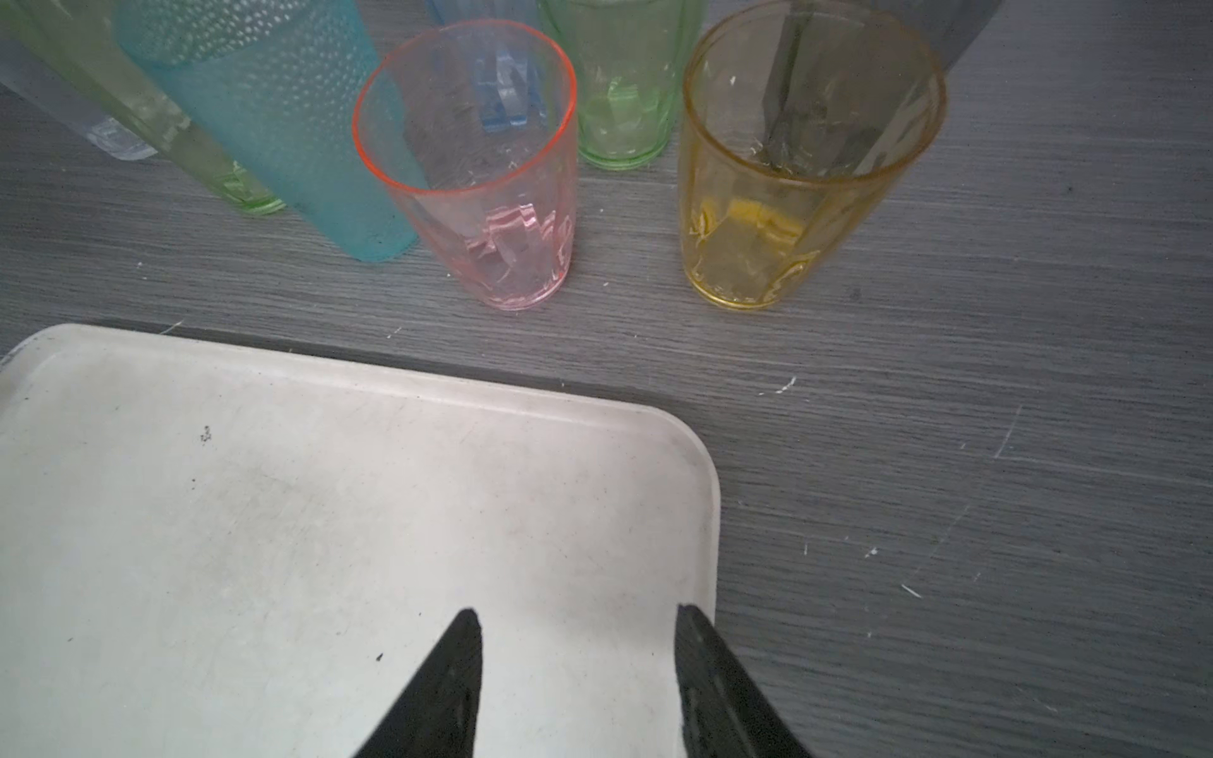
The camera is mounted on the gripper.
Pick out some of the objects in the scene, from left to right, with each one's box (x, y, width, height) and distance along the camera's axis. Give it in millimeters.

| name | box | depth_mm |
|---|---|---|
| white tray | [0, 325, 720, 433] | 199 |
| blue transparent cup | [115, 0, 301, 262] | 151 |
| pink transparent cup | [353, 20, 224, 290] | 200 |
| green transparent cup | [538, 0, 168, 170] | 190 |
| yellow transparent cup | [679, 0, 267, 310] | 185 |
| gray transparent cup | [762, 0, 240, 176] | 194 |

